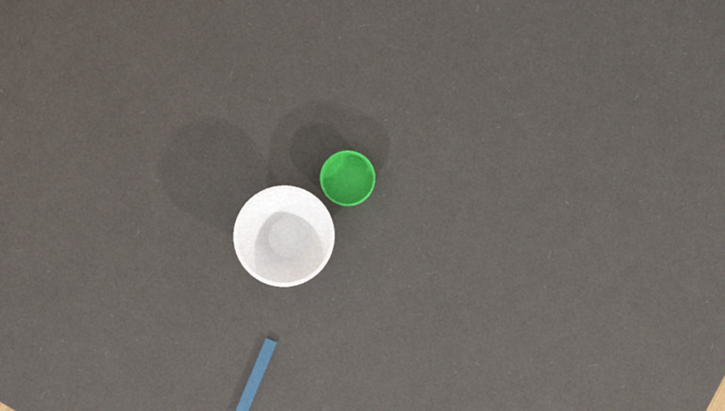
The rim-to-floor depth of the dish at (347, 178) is 2.1 cm.
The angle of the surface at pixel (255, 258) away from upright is 31 deg.
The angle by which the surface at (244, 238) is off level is 61 deg.
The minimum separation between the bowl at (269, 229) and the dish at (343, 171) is 2.4 cm.
